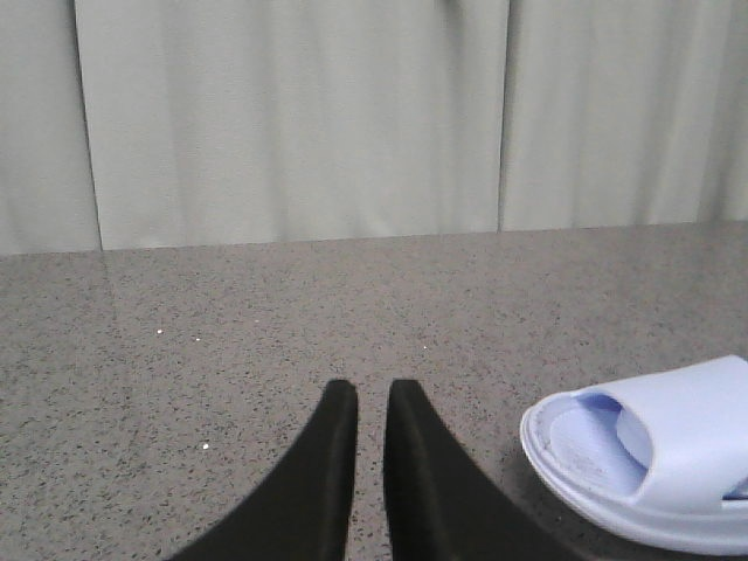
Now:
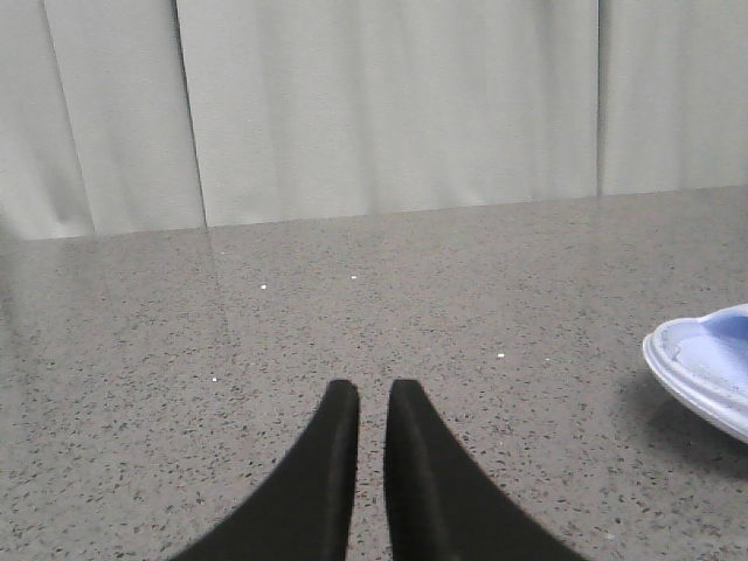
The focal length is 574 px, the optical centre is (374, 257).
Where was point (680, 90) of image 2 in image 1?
[574, 135]
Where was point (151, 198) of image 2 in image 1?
[39, 219]
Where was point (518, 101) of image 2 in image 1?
[426, 137]
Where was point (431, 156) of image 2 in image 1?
[342, 185]
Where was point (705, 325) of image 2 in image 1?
[577, 399]
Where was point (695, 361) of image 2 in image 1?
[566, 442]
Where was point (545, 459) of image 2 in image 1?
hidden
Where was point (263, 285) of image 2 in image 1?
[159, 329]
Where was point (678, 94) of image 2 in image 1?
[572, 138]
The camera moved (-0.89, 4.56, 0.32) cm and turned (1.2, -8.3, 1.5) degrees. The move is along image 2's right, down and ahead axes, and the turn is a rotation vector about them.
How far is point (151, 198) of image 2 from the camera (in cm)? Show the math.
Same point in image 1: (39, 219)
Lens distortion: small
Corrected for the turn = (39, 219) rotated by (-1.2, 8.3, -1.5) degrees = (142, 240)
Disparity in y = 240 − 198 = 42 px
Pixels from centre = 240 − 257 = -17 px
Depth = (focal length × move down − pixels from centre × move ahead) ÷ disparity = (574 × 4.56 − (-17) × 0.32) ÷ 42 = (2617.44 − (-5.44)) ÷ 42 = 2622.88 ÷ 42 = 62.4 cm
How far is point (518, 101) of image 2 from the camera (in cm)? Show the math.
Same point in image 1: (426, 137)
Lens distortion: small
Corrected for the turn = (426, 137) rotated by (-1.2, 8.3, -1.5) degrees = (508, 144)
Disparity in y = 144 − 101 = 43 px
Pixels from centre = 144 − 257 = -113 px
Depth = (focal length × move down − pixels from centre × move ahead) ÷ disparity = (574 × 4.56 − (-113) × 0.32) ÷ 43 = (2617.44 − (-36.16)) ÷ 43 = 2653.6 ÷ 43 = 61.7 cm
